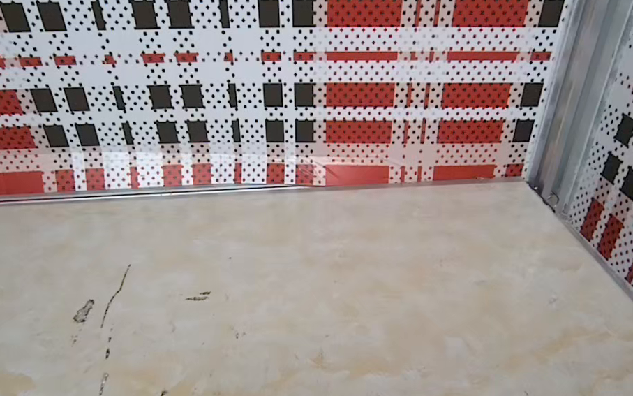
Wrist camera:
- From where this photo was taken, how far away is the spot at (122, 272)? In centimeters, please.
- 37.2 cm
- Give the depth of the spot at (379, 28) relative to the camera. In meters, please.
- 0.457 m
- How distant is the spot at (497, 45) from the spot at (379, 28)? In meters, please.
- 0.114 m
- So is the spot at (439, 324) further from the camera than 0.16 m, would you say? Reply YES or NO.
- YES
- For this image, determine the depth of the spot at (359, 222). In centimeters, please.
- 43.9 cm
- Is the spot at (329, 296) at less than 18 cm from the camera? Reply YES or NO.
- NO
